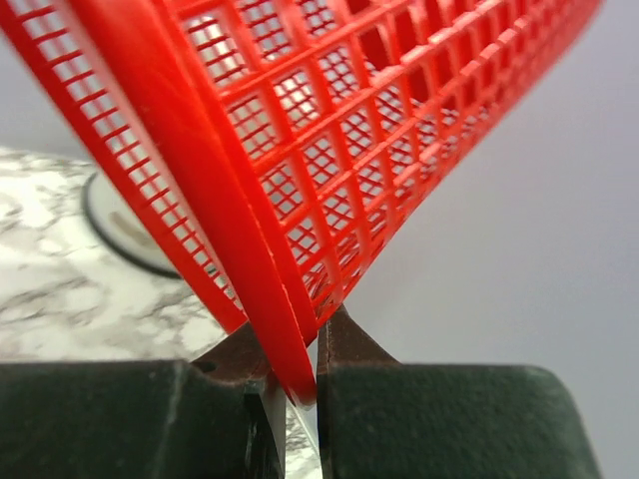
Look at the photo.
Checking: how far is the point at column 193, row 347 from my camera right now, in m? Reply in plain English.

The point at column 193, row 347 lies at roughly 0.428 meters from the camera.

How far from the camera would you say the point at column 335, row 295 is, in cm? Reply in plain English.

The point at column 335, row 295 lies at roughly 11.1 centimeters from the camera.

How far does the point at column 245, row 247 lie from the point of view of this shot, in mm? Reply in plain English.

From the viewpoint of this photo, the point at column 245, row 247 is 67 millimeters away.

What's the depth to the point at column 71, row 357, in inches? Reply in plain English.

Seen from the camera, the point at column 71, row 357 lies at a depth of 13.3 inches.

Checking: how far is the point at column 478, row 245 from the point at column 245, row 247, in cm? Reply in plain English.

From the point at column 478, row 245 to the point at column 245, row 247 it is 36.3 centimeters.

